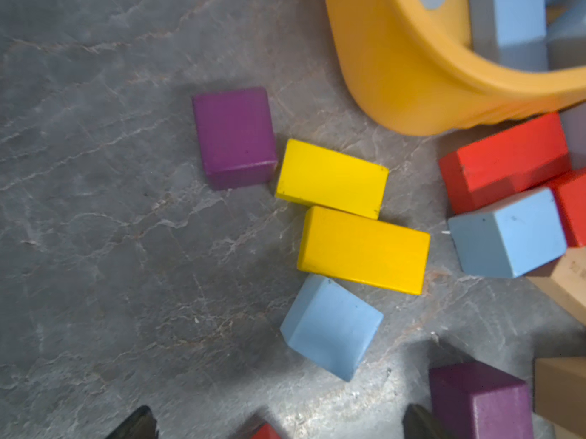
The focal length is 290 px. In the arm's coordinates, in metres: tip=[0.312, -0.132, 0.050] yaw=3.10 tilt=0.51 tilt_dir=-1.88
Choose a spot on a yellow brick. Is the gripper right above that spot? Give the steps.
Yellow brick: at (325, 178)
Where the gripper would land: (265, 363)
Offset right in the image ~ 0.027 m
Offset up in the image ~ 0.082 m
Image right, in the arm's axes = (cos(yaw), sin(yaw)) = (cos(3.10), sin(3.10)) = (-0.999, 0.042)
Image up, in the arm's axes = (-sin(yaw), cos(yaw)) = (-0.042, -0.999)
Move = offset right * image right + offset up * image up = 0.027 * (-0.999, 0.042) + 0.082 * (-0.042, -0.999) = (-0.030, -0.081) m
New position = tip + move = (0.312, -0.132) + (-0.030, -0.081) = (0.282, -0.213) m
Length of the move = sqrt((-0.030)**2 + (-0.081)**2) = 0.086 m
Lined up (within 0.02 m)? 0.086 >= 0.02, so no
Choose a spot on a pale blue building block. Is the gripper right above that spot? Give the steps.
Pale blue building block: at (507, 15)
Where the gripper would land: (265, 363)
Offset right in the image ~ 0.117 m
Offset up in the image ~ 0.158 m
Image right, in the arm's axes = (cos(yaw), sin(yaw)) = (cos(3.10), sin(3.10)) = (-0.999, 0.042)
Image up, in the arm's axes = (-sin(yaw), cos(yaw)) = (-0.042, -0.999)
Move = offset right * image right + offset up * image up = 0.117 * (-0.999, 0.042) + 0.158 * (-0.042, -0.999) = (-0.124, -0.153) m
New position = tip + move = (0.312, -0.132) + (-0.124, -0.153) = (0.188, -0.285) m
Length of the move = sqrt((-0.124)**2 + (-0.153)**2) = 0.197 m
Lined up (within 0.02 m)? 0.197 >= 0.02, so no
